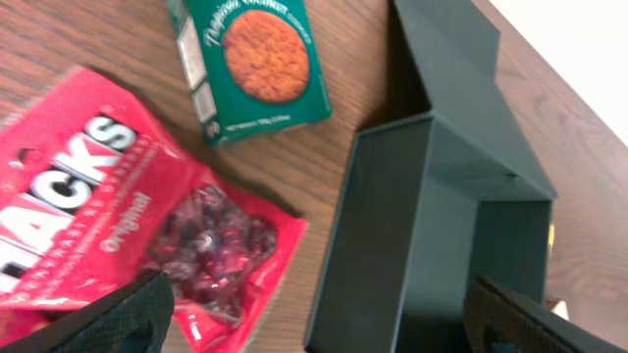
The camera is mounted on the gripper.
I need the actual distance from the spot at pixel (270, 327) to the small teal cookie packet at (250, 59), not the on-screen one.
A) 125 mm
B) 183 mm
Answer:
B
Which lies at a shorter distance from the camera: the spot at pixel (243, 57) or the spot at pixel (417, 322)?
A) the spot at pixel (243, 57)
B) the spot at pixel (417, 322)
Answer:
A
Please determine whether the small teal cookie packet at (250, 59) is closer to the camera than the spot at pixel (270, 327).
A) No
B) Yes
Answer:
B
